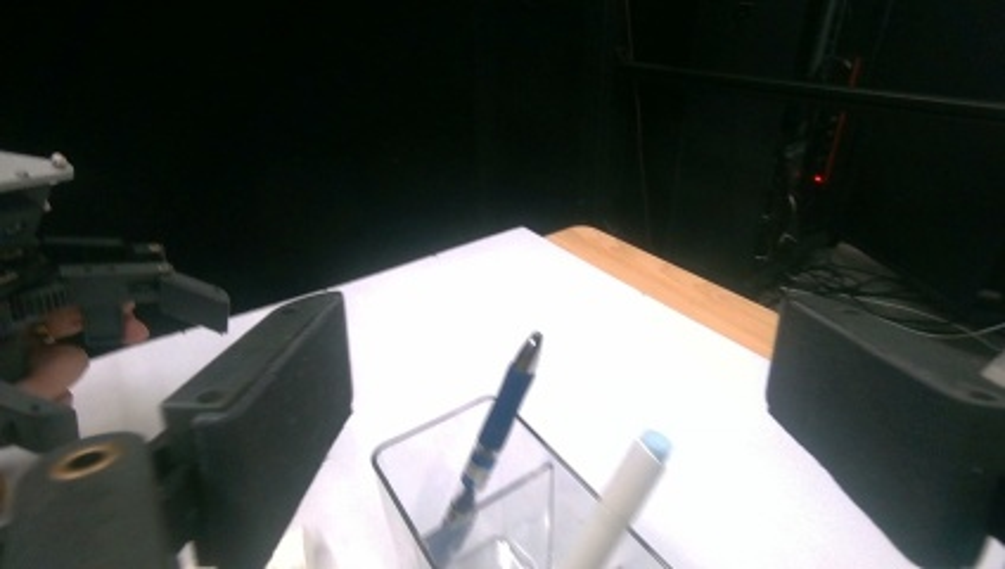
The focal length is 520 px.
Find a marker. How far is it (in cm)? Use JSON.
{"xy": [636, 477], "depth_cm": 16.0}
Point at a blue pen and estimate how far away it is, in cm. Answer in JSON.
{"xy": [444, 539], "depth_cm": 18.0}
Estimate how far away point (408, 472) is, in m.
0.216
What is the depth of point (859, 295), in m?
1.790
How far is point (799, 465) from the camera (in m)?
0.316
